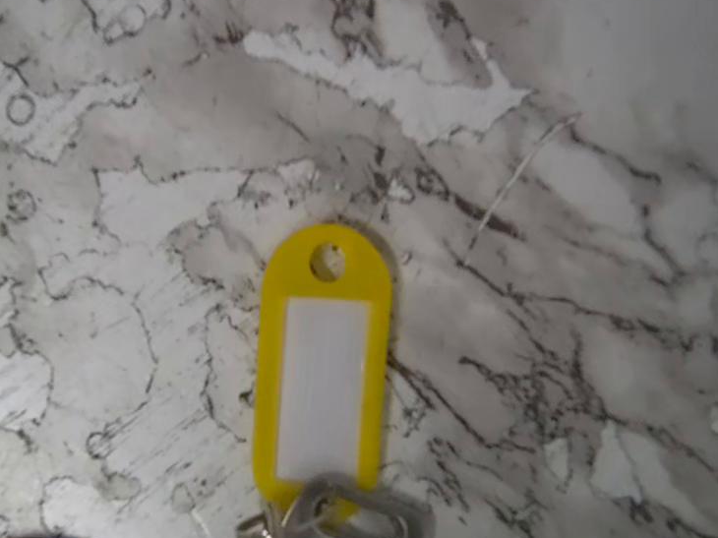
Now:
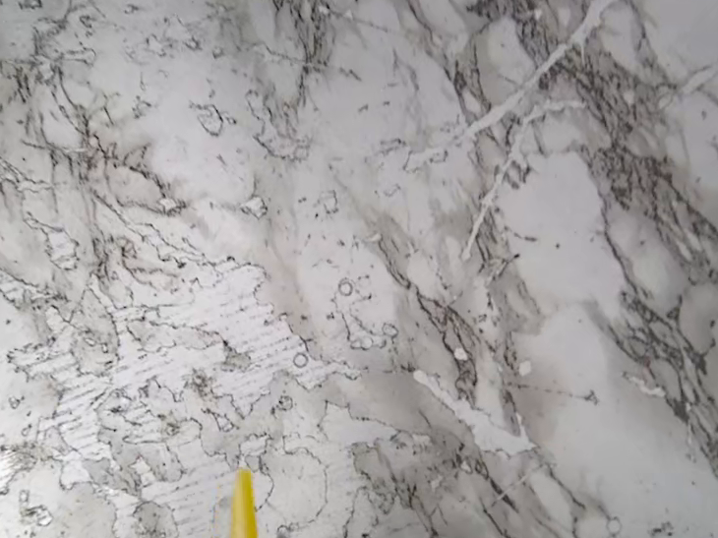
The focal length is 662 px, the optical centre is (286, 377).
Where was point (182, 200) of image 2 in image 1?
out of view
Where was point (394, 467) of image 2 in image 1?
[262, 247]
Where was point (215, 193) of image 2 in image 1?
out of view
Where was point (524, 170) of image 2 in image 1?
out of view
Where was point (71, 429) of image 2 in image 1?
out of view
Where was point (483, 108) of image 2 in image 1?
out of view
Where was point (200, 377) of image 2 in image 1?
out of view
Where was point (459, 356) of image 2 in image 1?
out of view
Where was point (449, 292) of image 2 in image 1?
out of view
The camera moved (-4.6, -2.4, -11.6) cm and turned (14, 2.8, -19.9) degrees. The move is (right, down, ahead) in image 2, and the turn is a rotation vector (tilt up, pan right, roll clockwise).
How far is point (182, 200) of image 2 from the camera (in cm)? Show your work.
Match in image 1: out of view, so can't triangulate
Estimated depth ≈ 25.4 cm
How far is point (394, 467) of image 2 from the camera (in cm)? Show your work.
Match in image 1: (262, 247)
Lens distortion: small, but non-square pixels can throw off triangulation
Estimated depth ≈ 23.4 cm
